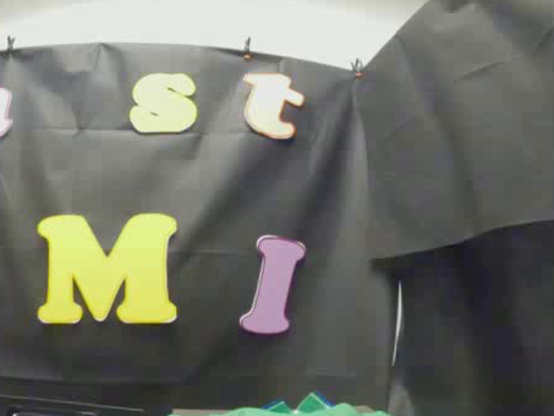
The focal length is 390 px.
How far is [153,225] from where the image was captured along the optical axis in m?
1.008

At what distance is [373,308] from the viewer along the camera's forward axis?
111.6 centimetres

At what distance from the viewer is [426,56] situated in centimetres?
97.5

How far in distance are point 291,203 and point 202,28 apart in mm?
836

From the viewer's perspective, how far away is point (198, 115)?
3.856 ft

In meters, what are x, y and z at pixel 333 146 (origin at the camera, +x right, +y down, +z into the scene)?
(0.187, -0.239, 1.284)

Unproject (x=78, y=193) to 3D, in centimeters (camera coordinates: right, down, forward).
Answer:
(-52.3, -6.6, 97.2)

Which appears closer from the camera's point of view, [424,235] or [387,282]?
[424,235]

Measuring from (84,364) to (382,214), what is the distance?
963 millimetres

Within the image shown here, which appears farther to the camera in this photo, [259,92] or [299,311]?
[259,92]

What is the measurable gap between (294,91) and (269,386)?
1.090 m

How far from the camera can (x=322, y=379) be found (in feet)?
3.331

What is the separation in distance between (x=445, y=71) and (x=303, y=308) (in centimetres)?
85.2

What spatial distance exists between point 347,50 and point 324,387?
143.6 cm

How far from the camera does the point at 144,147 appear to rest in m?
1.079

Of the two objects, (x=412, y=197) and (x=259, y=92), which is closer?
(x=412, y=197)

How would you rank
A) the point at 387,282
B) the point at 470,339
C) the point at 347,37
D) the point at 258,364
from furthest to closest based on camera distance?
the point at 347,37 > the point at 387,282 > the point at 258,364 > the point at 470,339

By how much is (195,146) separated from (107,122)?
27.3cm

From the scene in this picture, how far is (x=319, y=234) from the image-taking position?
1165 mm

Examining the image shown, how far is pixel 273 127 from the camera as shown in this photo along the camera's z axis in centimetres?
124.8

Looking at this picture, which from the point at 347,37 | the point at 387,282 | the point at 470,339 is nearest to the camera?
the point at 470,339

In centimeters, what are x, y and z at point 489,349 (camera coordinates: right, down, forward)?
(49.9, 32.1, 74.4)

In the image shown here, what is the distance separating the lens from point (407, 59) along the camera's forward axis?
42.49 inches
